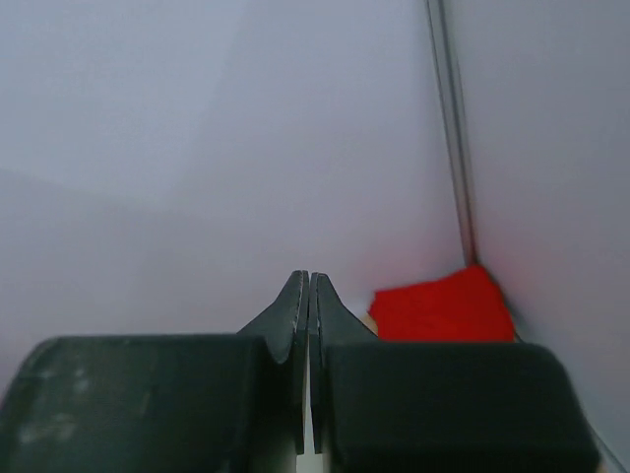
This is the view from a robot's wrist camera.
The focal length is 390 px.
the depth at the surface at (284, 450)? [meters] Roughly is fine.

0.07 m.

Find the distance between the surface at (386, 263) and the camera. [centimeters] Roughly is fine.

84 cm.

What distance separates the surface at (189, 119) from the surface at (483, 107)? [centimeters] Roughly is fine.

46 cm.

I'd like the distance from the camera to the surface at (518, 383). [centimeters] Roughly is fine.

3 cm.

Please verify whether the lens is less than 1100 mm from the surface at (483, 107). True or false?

True.

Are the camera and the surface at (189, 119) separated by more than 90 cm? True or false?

False.

